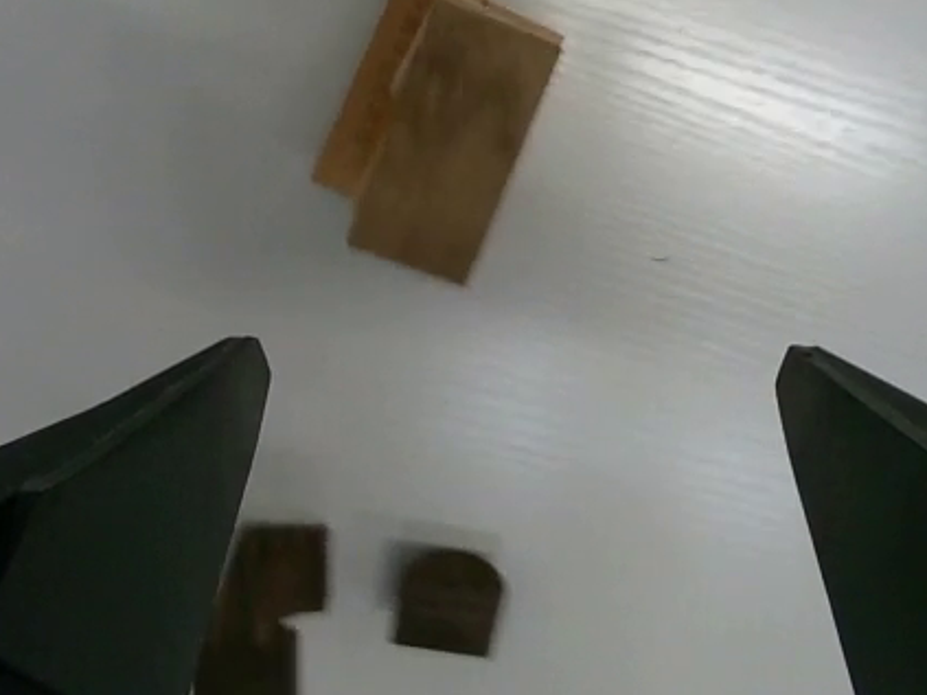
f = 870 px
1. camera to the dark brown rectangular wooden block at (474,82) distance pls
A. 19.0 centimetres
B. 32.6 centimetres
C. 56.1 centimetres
A.
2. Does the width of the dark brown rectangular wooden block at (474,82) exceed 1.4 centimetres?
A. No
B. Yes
B.
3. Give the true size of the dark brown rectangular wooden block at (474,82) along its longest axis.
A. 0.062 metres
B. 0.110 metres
A.
